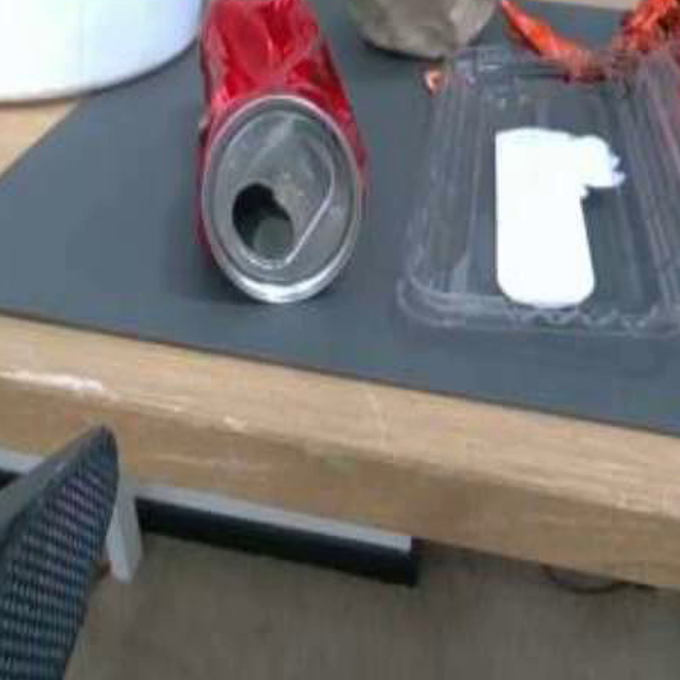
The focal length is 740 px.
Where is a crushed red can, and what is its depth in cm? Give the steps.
Pixel: (283, 154)
Opposite edges: (201, 135), (360, 135)
Apparent span = 360 - 201 = 159 px
Real span ≈ 5.2 cm
Depth = focal length · real span / apparent span = 740 · 5.2 / 159 = 24.2 cm
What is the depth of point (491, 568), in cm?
119.9
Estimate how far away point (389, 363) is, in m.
0.237
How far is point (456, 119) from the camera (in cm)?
35.1
